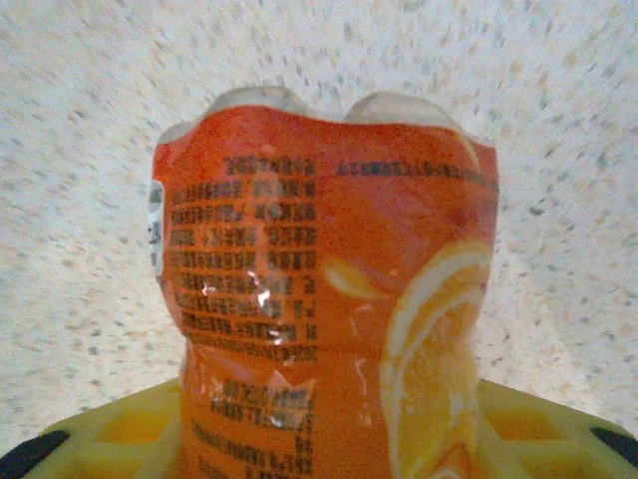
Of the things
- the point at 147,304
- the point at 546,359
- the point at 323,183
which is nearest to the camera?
the point at 323,183

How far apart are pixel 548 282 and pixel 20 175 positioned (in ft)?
0.71

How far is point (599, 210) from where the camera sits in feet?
0.41

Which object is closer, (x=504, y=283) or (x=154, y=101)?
(x=504, y=283)

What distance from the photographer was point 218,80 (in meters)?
0.16

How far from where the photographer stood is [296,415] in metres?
0.05

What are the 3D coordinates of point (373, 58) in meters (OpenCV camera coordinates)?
(0.020, -0.068, 0.143)

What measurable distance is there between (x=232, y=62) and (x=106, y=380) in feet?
0.45

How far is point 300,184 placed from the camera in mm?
50

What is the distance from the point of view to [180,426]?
0.06m

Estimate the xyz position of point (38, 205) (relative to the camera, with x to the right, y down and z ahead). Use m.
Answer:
(-0.123, -0.017, 0.168)

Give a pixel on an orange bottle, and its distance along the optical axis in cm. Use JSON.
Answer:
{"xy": [329, 279], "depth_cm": 5.0}

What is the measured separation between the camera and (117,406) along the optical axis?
0.07 m

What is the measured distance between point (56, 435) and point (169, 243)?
3.7 centimetres

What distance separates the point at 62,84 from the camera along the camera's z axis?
171 mm

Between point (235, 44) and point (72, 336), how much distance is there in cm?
13.7

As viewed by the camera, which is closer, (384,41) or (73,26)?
(384,41)

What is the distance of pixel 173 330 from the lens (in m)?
0.15
